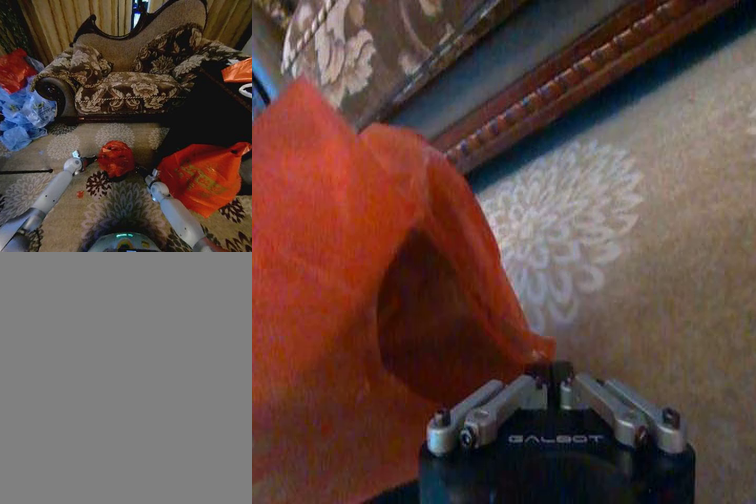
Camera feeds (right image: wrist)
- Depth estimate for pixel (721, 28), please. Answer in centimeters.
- 68 centimeters
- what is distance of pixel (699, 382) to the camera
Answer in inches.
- 13 inches
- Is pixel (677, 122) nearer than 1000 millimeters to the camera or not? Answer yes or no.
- yes
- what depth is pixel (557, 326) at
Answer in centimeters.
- 47 centimeters
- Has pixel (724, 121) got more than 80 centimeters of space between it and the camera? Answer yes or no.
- no
